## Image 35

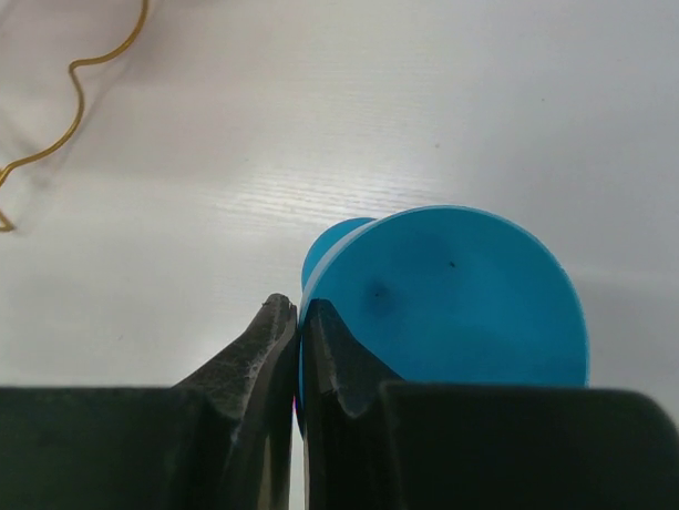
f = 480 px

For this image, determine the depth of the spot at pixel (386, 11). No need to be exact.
The depth is 36 centimeters.

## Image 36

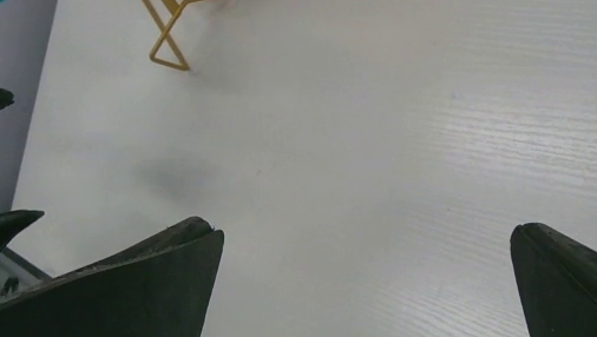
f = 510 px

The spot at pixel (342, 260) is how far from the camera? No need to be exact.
Roughly 39 centimeters.

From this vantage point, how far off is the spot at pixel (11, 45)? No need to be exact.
About 78 centimeters.

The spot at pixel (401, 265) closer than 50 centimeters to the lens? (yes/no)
Yes

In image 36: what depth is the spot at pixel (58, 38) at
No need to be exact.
74 centimeters or so.

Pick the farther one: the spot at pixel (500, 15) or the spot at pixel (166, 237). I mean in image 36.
The spot at pixel (500, 15) is further.

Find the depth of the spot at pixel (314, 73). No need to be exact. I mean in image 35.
Roughly 37 centimeters.

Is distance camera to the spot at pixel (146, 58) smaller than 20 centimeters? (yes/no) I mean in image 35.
No

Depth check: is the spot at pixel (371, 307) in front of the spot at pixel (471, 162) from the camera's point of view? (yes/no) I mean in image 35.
Yes

